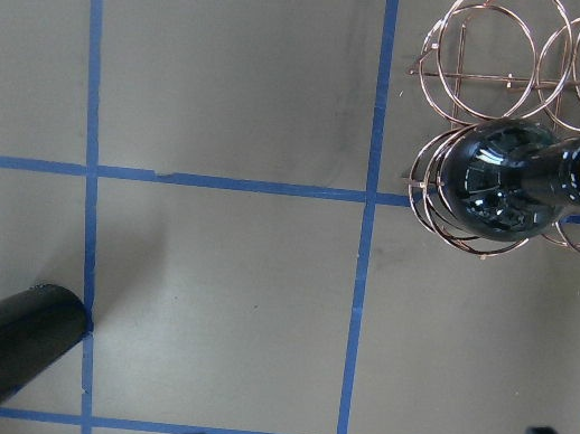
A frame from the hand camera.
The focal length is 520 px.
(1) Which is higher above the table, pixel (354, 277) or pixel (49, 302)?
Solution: pixel (49, 302)
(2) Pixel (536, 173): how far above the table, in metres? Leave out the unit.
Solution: 0.221
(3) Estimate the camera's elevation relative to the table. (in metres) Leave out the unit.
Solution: 0.456
